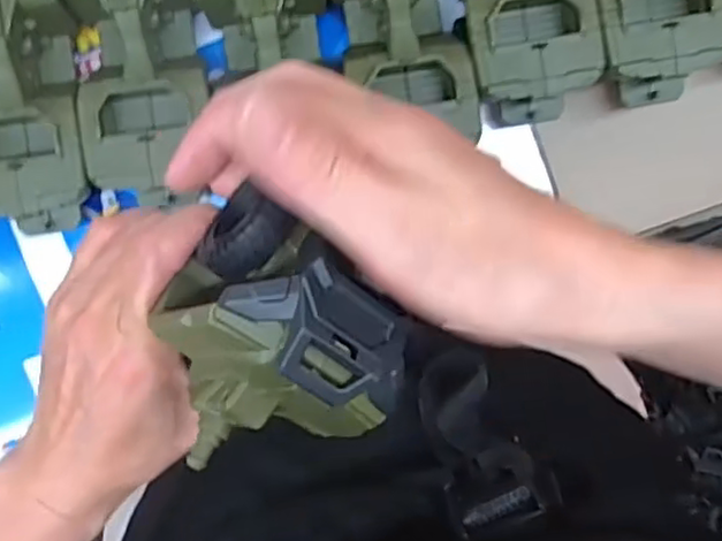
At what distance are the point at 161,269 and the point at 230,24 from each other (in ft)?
0.880

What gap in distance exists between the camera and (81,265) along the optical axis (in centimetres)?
29.9

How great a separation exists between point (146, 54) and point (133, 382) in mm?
249

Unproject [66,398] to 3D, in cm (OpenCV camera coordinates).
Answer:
(-10.9, 4.6, 28.5)

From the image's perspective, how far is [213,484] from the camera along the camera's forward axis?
376mm

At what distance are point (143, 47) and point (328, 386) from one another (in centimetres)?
29.5

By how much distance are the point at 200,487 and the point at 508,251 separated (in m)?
0.242

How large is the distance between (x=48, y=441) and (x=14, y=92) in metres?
0.247

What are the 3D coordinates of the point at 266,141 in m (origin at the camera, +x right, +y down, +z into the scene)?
(-0.024, -0.033, 0.185)

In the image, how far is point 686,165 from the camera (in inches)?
29.84

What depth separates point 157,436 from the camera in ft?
0.958

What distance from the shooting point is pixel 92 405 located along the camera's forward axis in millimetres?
279

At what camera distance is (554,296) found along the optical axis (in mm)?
206

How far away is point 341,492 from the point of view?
0.323 meters

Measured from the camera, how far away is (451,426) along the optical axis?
0.346 m

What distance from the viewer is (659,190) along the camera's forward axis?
0.789 m

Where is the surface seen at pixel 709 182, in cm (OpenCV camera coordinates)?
(34.3, -8.9, 74.6)

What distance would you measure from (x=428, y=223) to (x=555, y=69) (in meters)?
0.292
